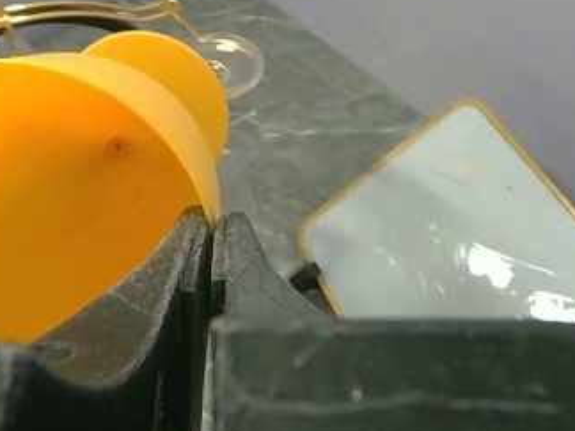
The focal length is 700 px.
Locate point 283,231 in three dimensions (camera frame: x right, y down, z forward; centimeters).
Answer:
(-0.5, 1.5, 71.2)

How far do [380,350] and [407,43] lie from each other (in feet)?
2.50

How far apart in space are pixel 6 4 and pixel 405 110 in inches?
20.52

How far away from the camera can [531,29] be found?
2.023 ft

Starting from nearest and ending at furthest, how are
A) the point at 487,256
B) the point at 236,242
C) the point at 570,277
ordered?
the point at 236,242
the point at 570,277
the point at 487,256

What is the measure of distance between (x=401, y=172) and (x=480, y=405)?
611mm

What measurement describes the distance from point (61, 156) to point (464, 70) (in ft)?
1.96

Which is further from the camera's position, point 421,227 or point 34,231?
point 421,227

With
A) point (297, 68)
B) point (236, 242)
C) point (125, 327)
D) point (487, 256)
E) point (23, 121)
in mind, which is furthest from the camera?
point (297, 68)

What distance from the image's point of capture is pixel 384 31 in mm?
780

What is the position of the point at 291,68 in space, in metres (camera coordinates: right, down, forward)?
(0.005, -0.183, 0.855)

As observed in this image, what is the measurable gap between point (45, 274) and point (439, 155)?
1.590ft

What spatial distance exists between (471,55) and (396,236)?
21.1 centimetres

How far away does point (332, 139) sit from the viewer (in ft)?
2.58

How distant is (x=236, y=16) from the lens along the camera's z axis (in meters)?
0.91

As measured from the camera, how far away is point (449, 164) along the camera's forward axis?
0.61 meters

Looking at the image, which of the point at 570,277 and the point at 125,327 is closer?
the point at 125,327

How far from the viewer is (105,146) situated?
19.2 cm

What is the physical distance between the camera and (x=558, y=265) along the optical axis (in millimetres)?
546

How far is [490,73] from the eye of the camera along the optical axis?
2.256ft

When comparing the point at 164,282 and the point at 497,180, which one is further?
the point at 497,180

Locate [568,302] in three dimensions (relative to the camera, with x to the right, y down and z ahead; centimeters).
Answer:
(20.6, 6.3, 53.5)

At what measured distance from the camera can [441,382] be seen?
0.114 ft
